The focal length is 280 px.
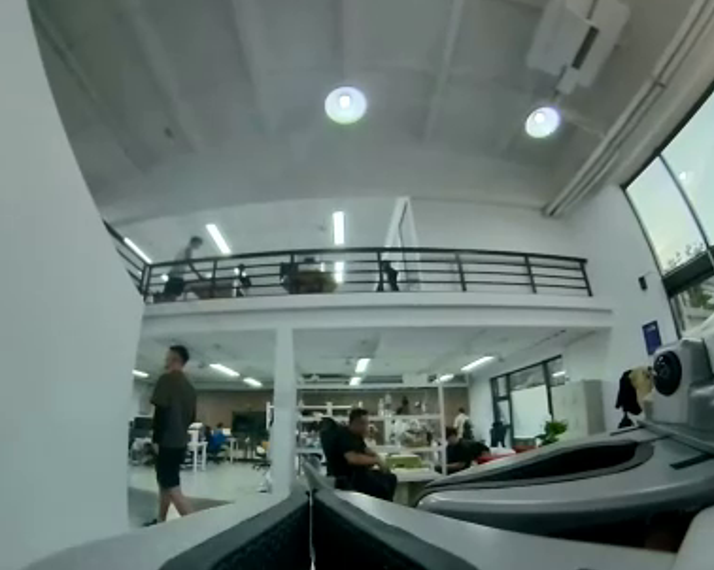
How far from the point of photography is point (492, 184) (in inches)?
231.43

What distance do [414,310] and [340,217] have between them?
3666 millimetres

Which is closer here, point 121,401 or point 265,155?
point 121,401

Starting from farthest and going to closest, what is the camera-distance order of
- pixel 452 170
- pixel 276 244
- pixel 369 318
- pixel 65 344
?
pixel 276 244, pixel 452 170, pixel 369 318, pixel 65 344

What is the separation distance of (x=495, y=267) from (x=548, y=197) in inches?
100.33

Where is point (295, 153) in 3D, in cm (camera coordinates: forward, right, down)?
(558.5, -113.9, -265.6)

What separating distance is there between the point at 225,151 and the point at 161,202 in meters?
1.691

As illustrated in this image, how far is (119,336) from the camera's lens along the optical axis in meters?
1.685

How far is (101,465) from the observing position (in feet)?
3.915

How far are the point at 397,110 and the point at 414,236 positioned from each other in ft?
7.924

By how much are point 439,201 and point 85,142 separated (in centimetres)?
726.7

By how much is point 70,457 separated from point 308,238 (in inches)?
278.09

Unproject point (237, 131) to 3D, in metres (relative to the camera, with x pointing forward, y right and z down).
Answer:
(5.215, -2.216, -3.143)

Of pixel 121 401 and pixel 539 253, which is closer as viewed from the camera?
pixel 121 401

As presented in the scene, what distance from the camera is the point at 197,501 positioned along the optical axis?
2866 mm

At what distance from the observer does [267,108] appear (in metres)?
4.941

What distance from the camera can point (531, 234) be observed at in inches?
219.46

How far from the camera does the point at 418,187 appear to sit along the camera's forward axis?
570.0 cm

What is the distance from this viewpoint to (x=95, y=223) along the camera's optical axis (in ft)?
4.991

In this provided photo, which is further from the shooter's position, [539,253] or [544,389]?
[544,389]

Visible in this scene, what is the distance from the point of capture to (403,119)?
5419mm

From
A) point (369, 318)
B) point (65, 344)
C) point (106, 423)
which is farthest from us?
point (369, 318)

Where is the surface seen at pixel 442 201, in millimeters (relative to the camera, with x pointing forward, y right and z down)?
(5772, 1699, -1680)
